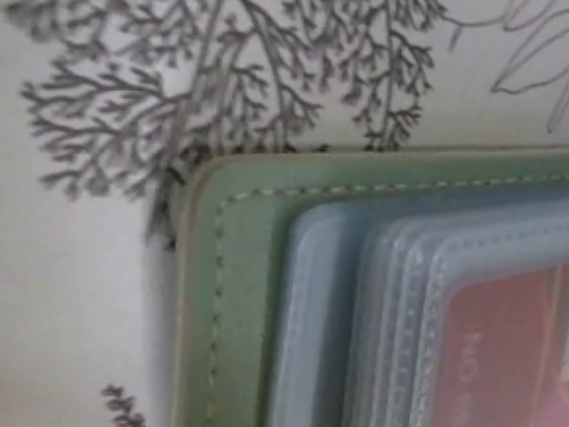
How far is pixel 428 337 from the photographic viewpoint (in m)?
0.087

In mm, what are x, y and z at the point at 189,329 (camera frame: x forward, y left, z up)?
(80, 10, -12)

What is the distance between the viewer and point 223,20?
0.251ft

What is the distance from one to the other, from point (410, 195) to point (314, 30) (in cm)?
2.3

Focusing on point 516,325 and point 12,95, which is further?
point 516,325

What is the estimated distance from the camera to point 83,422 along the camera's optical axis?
7.7 cm

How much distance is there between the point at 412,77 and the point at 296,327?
3.2 cm

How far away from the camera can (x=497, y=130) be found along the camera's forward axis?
0.330 ft

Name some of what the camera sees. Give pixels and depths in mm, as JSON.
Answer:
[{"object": "card holder", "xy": [219, 353], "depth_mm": 82}, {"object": "red credit card", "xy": [532, 410], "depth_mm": 101}]

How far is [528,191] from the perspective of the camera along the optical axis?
0.102m

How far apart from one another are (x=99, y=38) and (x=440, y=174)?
0.146 feet

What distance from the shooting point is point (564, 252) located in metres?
0.098

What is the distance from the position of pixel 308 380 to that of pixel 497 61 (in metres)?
0.046

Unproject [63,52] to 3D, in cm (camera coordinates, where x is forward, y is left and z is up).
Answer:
(6.9, 1.9, 1.4)

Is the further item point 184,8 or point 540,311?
point 540,311

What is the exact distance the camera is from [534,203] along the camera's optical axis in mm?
98

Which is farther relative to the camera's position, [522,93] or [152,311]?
[522,93]

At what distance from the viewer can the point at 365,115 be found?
0.290 feet
